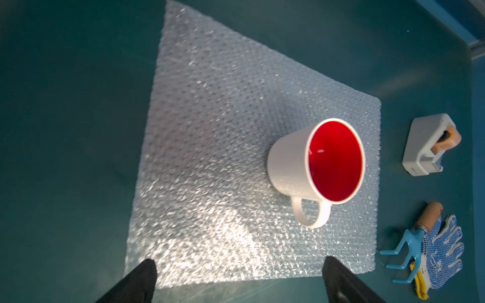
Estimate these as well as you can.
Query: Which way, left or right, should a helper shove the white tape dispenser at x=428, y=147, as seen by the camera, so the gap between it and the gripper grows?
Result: Right
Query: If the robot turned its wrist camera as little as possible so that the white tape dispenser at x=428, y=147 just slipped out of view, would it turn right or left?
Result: Left
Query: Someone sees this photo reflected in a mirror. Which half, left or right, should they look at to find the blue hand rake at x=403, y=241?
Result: Left
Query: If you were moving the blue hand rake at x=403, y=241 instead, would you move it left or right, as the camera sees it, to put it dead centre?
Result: Left
